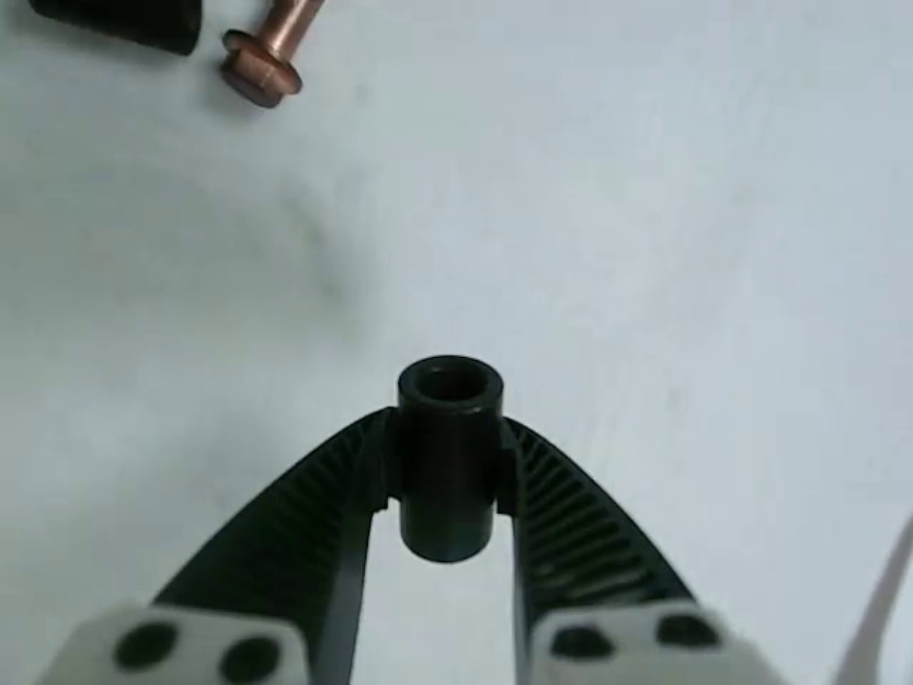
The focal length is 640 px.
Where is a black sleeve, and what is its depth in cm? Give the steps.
Pixel: (450, 457)
Endpoints: (452, 356), (452, 562)
Size in pixels = 562 − 356 = 206 px
Real size ≈ 4.3 cm
Depth = focal length × real size / size in pixels = 640 × 4.3 / 206 = 13.4 cm
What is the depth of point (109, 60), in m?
0.159
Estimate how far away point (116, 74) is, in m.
0.159
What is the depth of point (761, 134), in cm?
19.6
